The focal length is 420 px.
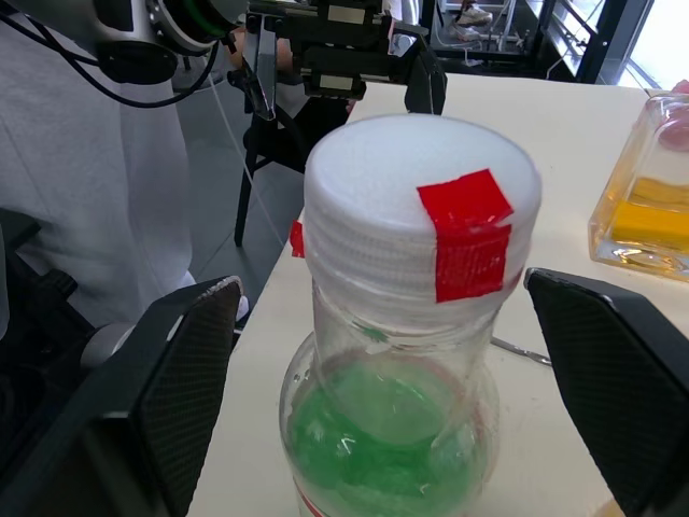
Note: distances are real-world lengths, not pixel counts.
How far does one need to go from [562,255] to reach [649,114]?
0.12 metres

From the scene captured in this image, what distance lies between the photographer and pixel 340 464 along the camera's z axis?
100mm

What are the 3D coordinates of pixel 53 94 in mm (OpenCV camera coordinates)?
(-354, -192, 506)

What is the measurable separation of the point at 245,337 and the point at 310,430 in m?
0.18

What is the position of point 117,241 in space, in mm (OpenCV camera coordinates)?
(-351, -17, 647)

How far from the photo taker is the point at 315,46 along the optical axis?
0.23 metres

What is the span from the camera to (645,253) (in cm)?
31.9

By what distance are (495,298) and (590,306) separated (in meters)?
0.02

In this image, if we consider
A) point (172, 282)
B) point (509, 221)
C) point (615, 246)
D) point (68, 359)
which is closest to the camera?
point (509, 221)

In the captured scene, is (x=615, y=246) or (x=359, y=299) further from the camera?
(x=615, y=246)

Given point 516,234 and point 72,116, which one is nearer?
point 516,234

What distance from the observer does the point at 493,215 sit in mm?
60

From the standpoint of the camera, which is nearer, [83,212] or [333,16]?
[333,16]

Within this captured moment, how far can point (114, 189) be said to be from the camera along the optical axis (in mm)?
605

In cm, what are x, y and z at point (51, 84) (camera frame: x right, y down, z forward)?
(-35.2, -20.1, 49.9)

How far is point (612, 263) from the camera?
1.092 feet

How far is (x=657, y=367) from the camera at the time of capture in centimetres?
6.0

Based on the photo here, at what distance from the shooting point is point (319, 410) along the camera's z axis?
103mm

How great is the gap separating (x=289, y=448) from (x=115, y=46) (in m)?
0.30

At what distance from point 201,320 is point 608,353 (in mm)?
71

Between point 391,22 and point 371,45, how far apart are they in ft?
0.05

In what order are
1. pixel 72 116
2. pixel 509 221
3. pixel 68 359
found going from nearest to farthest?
pixel 509 221
pixel 68 359
pixel 72 116

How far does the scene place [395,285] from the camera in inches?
2.44
